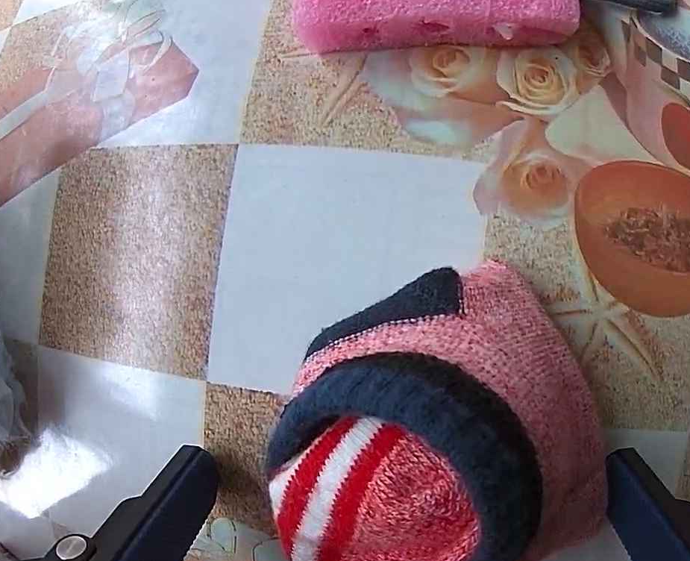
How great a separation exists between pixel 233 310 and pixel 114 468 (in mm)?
63

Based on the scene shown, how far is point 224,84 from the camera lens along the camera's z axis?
118 millimetres

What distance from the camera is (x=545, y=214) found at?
0.10 metres

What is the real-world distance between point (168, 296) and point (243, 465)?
4.8 cm

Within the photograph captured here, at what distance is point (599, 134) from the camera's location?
0.10 m

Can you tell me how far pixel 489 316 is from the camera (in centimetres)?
8.4

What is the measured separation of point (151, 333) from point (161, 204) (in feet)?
0.11

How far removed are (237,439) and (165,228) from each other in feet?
0.19

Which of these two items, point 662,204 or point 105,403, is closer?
point 662,204

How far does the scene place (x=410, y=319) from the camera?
0.09m

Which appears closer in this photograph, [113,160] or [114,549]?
[114,549]

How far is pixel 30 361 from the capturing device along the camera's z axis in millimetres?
125

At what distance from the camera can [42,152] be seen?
0.13 metres

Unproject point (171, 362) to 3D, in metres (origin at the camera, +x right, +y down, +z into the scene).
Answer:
(-0.047, 0.021, 0.115)

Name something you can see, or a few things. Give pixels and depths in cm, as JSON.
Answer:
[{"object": "table", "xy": [342, 226], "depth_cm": 11.0}, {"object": "knit hat", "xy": [438, 465], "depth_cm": 7.4}]

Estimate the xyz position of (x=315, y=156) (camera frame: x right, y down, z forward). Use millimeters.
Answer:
(-8, -31, 112)

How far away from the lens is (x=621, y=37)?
10.0 cm

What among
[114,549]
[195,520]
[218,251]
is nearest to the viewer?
[114,549]
